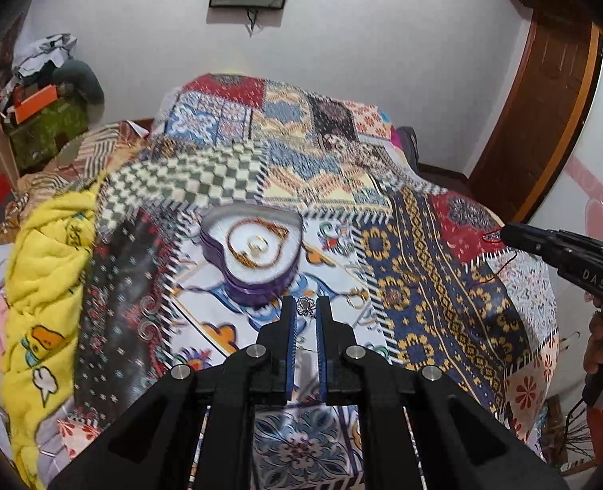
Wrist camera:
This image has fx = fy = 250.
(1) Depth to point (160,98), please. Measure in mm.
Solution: Its depth is about 1103 millimeters.
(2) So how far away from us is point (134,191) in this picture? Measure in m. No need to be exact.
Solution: 0.29 meters or so.
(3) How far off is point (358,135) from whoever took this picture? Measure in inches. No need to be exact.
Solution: The camera is 26 inches from point (358,135).
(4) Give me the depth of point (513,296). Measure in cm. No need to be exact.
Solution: 21 centimeters or so.
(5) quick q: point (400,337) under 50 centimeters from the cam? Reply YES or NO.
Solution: YES
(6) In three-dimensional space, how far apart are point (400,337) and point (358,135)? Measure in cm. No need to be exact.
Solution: roughly 63 centimeters
